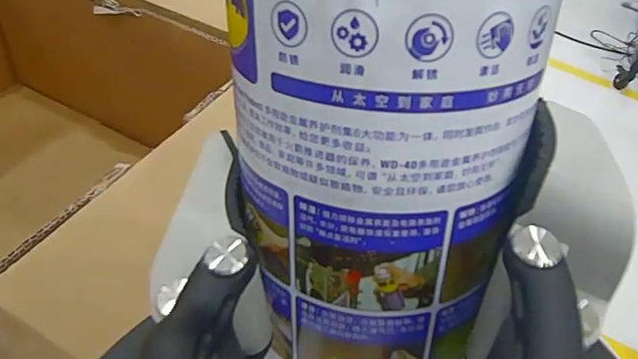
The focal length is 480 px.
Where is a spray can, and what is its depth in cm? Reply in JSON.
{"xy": [388, 76], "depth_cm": 7.2}
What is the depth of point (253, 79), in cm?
8.1
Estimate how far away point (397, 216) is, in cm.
8.3
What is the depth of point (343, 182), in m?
0.080
